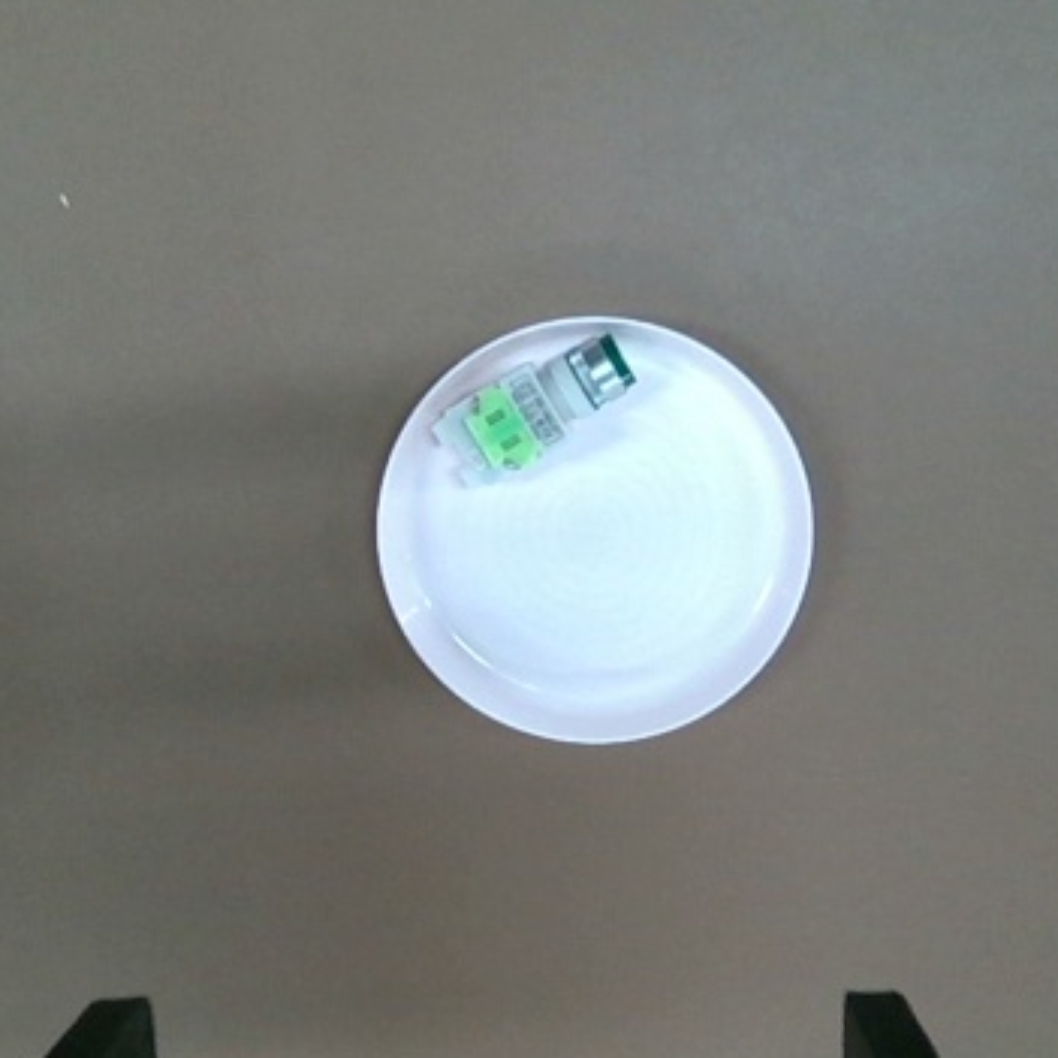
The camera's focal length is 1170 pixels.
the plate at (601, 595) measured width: 186 mm
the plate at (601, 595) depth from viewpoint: 517 mm
